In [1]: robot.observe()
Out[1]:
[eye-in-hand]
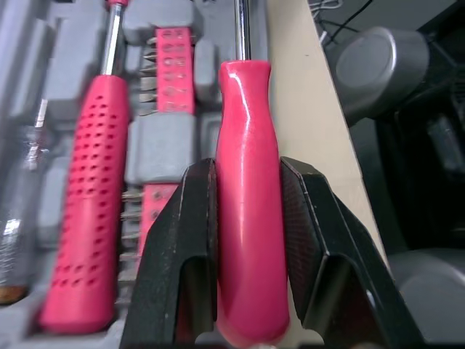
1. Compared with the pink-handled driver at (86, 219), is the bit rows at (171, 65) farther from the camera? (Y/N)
Y.
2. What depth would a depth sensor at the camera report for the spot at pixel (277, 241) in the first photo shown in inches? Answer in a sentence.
The depth is 3.1 in.
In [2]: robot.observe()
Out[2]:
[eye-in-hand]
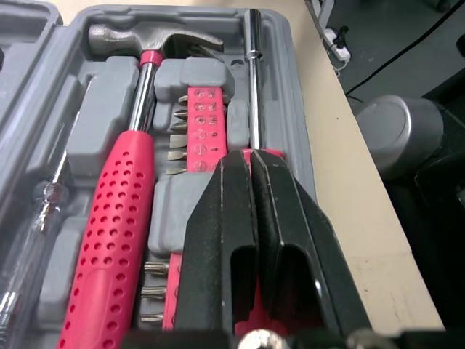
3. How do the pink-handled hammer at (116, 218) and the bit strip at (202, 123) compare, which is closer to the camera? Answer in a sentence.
The pink-handled hammer is nearer.
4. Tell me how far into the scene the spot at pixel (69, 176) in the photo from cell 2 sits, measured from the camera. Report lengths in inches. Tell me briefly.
Approximately 4.8 in.
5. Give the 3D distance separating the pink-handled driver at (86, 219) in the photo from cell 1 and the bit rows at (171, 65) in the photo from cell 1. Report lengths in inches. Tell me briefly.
Roughly 2.7 in.
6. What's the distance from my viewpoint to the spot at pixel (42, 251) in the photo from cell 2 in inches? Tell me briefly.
4.1 in.
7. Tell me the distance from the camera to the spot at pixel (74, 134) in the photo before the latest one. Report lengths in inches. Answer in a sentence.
I'd say 4.7 in.
